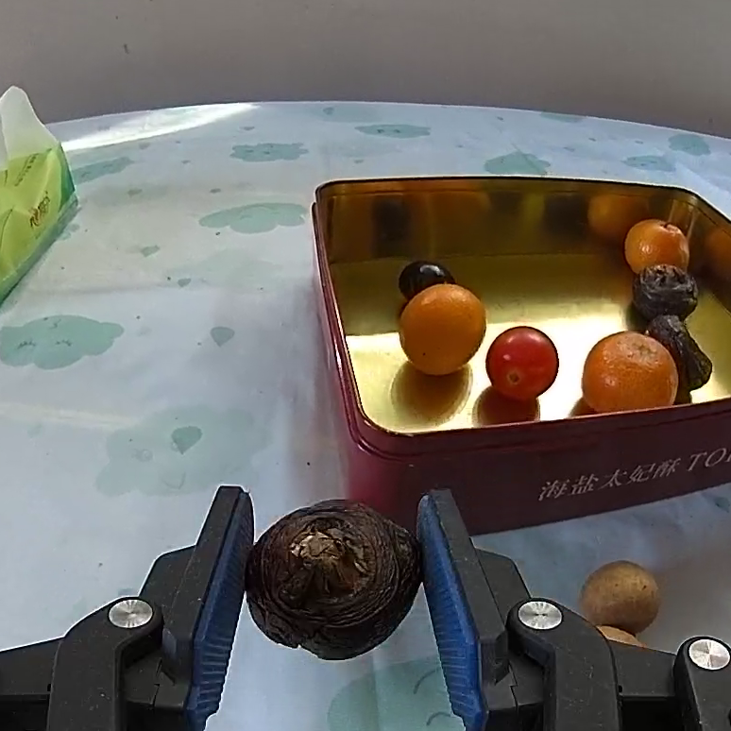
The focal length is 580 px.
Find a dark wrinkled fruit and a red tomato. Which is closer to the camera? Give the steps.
Dark wrinkled fruit: pixel (332, 592), depth ≈ 10.0 cm
Red tomato: pixel (521, 363), depth ≈ 21.9 cm
Depths: 10.0 < 21.9
Answer: dark wrinkled fruit
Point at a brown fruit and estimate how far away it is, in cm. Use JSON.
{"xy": [619, 597], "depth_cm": 14.2}
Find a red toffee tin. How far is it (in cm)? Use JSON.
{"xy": [614, 469], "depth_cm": 17.1}
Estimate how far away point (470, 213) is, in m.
0.305
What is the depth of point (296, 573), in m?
0.102
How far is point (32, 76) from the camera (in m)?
0.648
